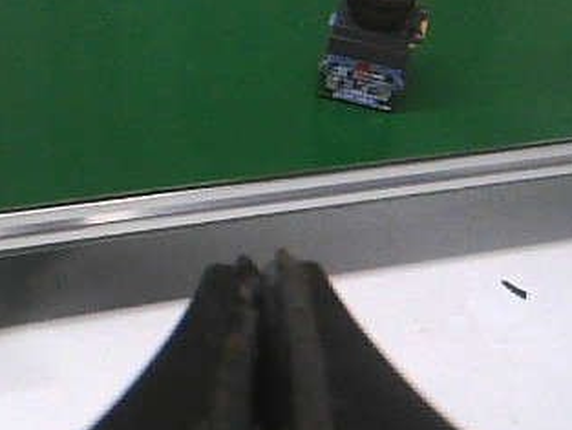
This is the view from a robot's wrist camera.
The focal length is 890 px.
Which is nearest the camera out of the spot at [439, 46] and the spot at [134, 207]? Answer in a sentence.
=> Of the spot at [134, 207] and the spot at [439, 46], the one nearer the lens is the spot at [134, 207].
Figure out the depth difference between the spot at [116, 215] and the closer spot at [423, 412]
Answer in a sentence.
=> The depth gap between the spot at [423, 412] and the farther spot at [116, 215] is 25.8 cm.
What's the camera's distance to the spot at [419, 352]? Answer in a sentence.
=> The spot at [419, 352] lies at roughly 39.3 cm from the camera.
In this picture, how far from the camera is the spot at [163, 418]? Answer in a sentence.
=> The camera is separated from the spot at [163, 418] by 8.1 cm.
